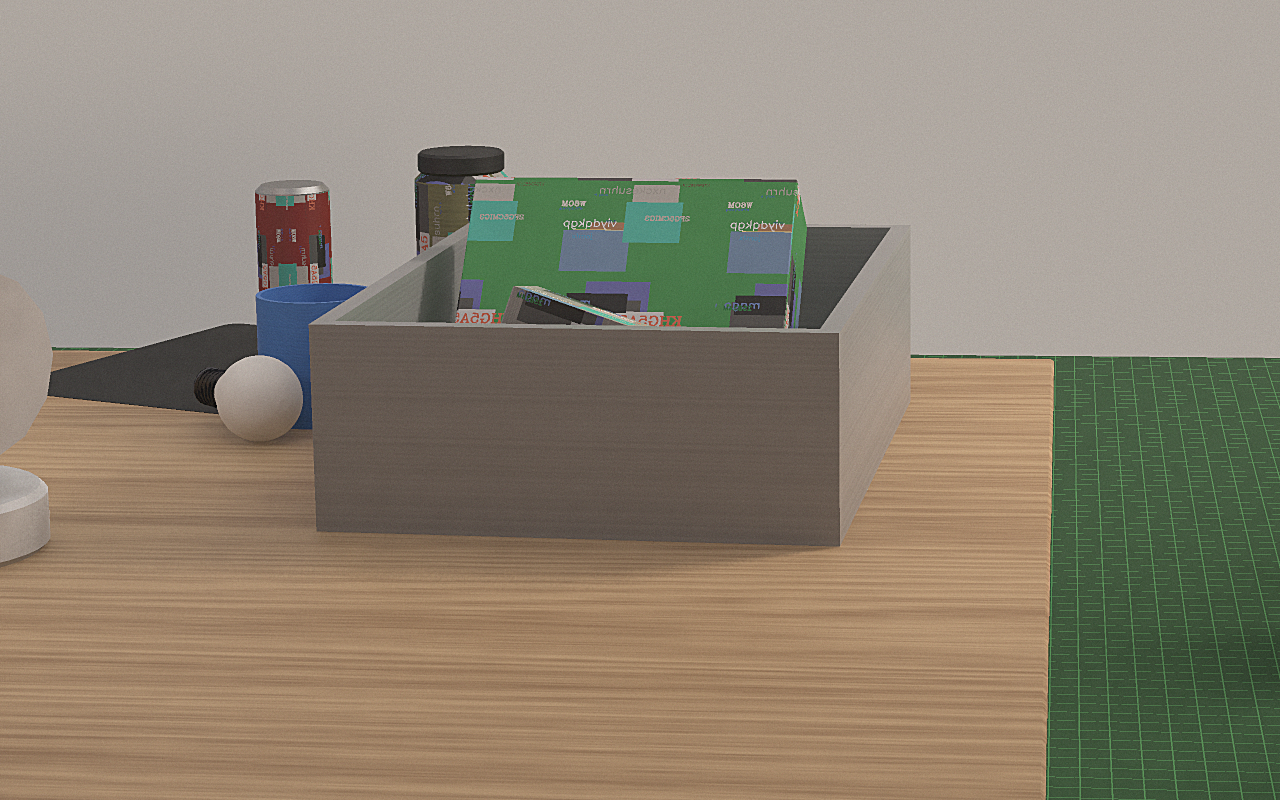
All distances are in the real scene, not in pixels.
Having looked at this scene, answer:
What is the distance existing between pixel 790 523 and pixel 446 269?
0.390m

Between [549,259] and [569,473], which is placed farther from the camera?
[549,259]

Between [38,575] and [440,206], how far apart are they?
24.47 inches

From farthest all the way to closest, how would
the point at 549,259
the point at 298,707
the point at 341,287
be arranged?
the point at 341,287 > the point at 549,259 > the point at 298,707

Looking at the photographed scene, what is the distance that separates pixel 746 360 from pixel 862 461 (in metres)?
0.147

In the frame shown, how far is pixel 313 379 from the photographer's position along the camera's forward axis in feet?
5.853

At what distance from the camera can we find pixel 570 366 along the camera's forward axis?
5.759 feet

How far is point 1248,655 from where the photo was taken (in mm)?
4431

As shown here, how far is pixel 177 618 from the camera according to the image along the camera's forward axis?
162.6 cm

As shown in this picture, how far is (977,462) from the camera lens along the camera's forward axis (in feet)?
6.398

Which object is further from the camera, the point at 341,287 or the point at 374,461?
the point at 341,287

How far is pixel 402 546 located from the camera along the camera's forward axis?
176.6 centimetres

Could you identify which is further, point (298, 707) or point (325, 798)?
point (298, 707)

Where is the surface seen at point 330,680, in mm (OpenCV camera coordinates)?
(-148, 134, 1512)

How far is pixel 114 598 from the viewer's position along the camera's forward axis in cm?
166.7

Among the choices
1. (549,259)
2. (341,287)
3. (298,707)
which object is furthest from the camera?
(341,287)

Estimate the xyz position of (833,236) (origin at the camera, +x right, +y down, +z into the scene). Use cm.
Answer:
(12.9, -10.9, 210.8)

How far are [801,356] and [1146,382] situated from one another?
4697 mm

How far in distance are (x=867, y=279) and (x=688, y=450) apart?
207 mm

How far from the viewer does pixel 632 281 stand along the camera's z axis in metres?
1.954

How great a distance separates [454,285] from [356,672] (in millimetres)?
579

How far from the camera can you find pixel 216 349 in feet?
7.749

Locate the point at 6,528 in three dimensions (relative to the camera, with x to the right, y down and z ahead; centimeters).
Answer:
(-34.7, 7.0, 173.0)
